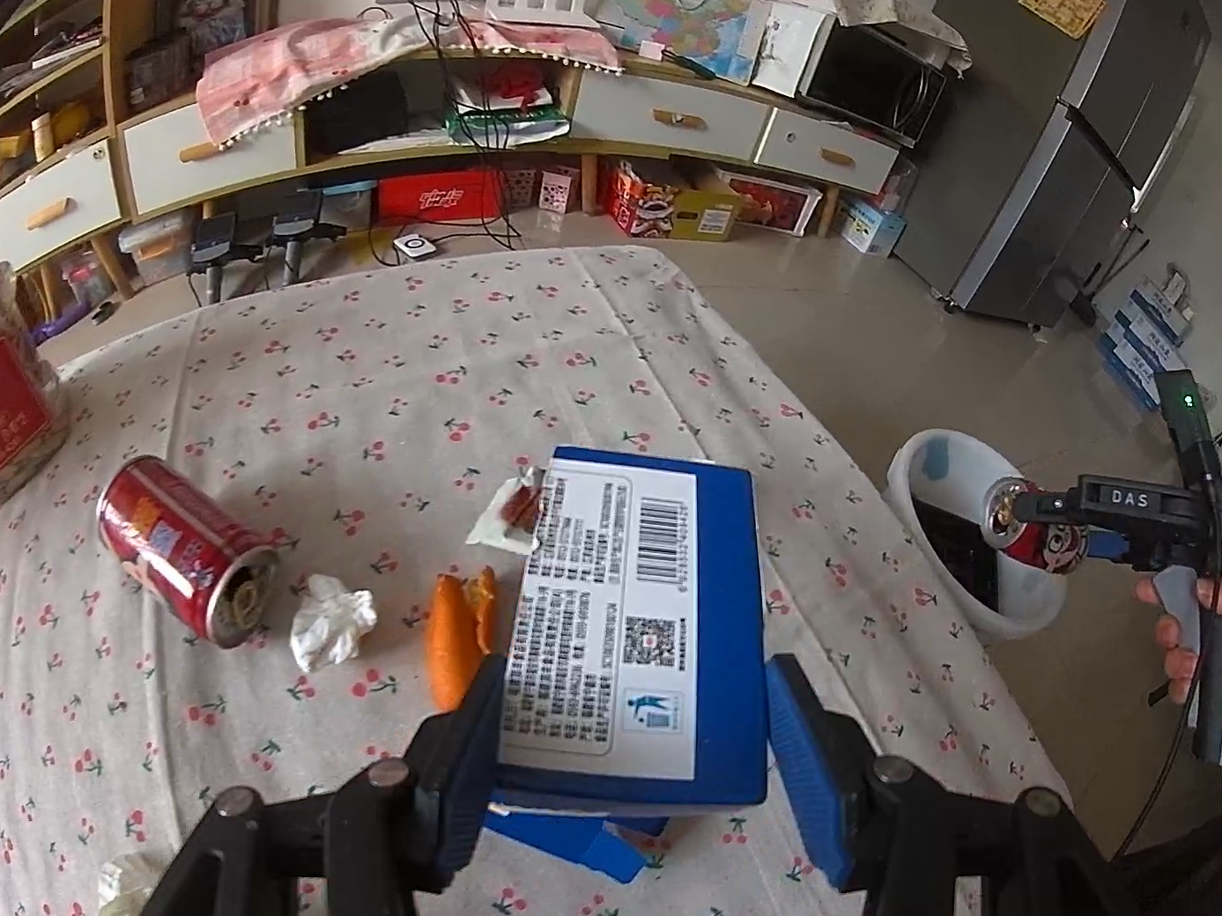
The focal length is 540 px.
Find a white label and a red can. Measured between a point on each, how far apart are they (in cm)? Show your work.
White label: at (598, 694), depth: about 10.6 cm
Red can: at (197, 571), depth: about 15.0 cm
Gap across the image: about 15.4 cm
Depth gap = 15.0 - 10.6 = 4.4 cm
Total distance = sqrt(gap across the image^2 + depth gap^2) = sqrt(15.4^2 + 4.4^2) = 16.0 cm
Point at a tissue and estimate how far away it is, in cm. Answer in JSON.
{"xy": [334, 615], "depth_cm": 18.6}
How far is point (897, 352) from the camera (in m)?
1.091
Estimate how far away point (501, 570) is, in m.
0.233
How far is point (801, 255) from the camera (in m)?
1.271
